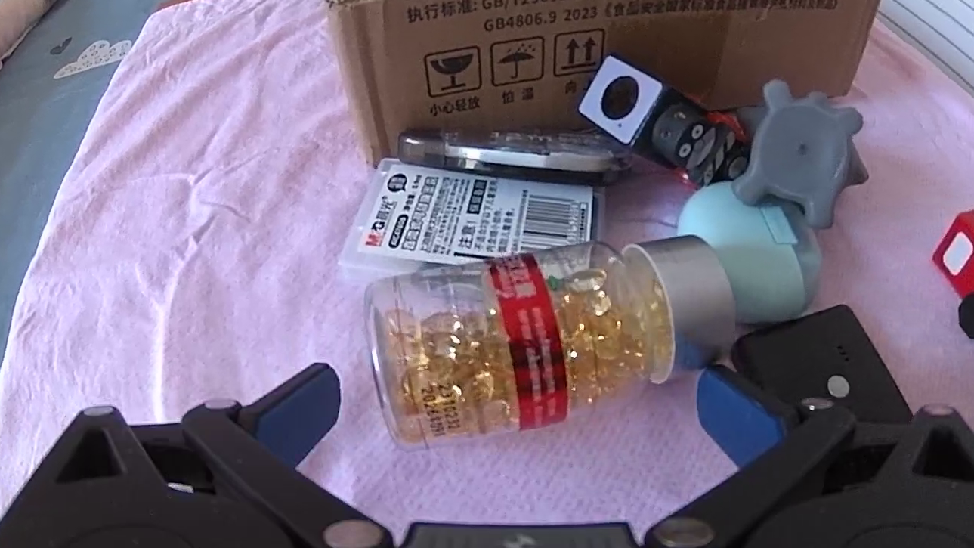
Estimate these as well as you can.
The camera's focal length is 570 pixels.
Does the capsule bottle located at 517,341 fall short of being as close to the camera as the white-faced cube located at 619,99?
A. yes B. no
B
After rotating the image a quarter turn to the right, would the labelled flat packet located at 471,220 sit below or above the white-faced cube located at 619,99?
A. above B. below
A
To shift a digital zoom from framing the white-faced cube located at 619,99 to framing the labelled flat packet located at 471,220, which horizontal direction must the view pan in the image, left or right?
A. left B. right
A
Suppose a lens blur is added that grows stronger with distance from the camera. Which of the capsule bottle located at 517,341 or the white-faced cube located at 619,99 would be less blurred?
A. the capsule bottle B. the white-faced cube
A
